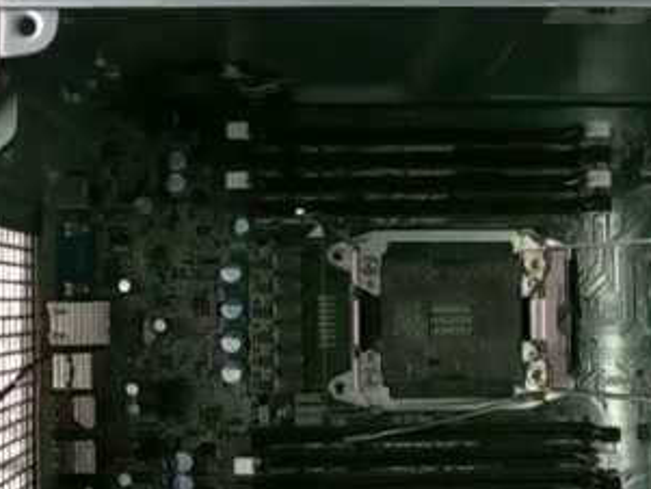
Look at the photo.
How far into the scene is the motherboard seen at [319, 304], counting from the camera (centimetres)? I'd say 36.3 centimetres.
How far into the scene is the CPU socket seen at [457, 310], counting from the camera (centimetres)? I'd say 36.3 centimetres.
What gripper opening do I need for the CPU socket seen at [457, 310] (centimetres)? 9.2 centimetres
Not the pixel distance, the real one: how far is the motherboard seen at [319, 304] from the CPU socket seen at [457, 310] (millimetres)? Just about 58 millimetres.
